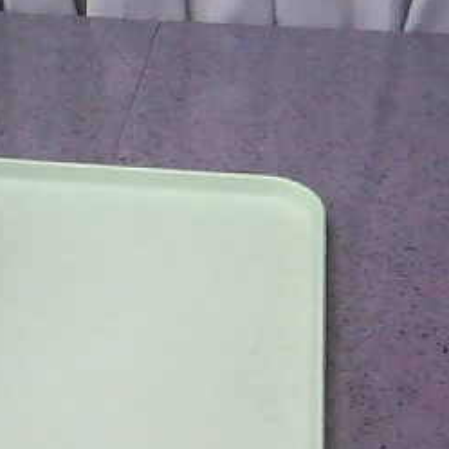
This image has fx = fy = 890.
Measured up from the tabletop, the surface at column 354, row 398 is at 0 in.
